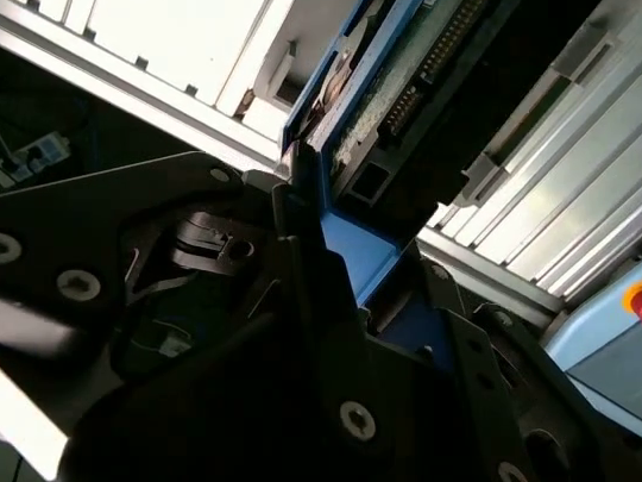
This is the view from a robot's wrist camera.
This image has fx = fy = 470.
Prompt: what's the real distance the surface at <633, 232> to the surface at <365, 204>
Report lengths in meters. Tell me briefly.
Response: Straight line: 0.414 m.

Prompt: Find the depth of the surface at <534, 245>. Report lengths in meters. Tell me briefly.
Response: Its depth is about 0.438 m.

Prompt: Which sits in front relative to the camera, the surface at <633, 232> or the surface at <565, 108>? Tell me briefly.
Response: Looks like the surface at <565, 108>.

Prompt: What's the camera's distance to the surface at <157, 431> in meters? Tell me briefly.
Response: Around 0.060 m.

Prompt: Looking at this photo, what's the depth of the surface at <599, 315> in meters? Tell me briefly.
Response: The depth is 0.441 m.

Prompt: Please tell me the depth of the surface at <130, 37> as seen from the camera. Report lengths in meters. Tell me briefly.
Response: Roughly 0.323 m.

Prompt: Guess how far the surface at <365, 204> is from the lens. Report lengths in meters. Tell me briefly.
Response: About 0.123 m.

